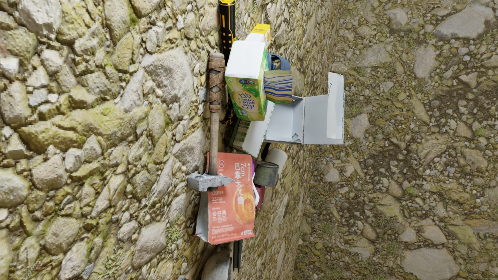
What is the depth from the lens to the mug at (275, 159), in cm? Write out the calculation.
Edge pixels: (287, 155), (278, 178)
Actual size across the view ≈ 9.5 cm
Size in the image = √((287 − 278)² + (178 − 155)²) = 25 px
Focal length ≈ 360 px
Distance from the camera = focal length × actual size ÷ size in the image = 360 × 9.5 ÷ 25 = 136.8 cm
